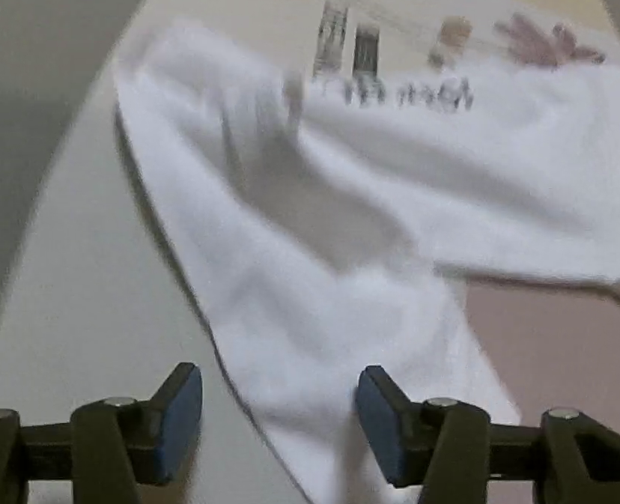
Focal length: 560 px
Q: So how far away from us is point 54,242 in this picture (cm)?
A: Close to 19.0 centimetres.
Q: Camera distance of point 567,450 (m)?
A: Roughly 0.084 metres from the viewpoint.
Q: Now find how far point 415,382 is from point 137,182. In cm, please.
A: Approximately 12.9 centimetres.
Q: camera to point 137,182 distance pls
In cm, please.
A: About 21.1 centimetres.
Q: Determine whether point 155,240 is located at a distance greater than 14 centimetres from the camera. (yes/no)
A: Yes.
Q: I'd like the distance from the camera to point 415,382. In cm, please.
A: Somewhere near 18.3 centimetres.
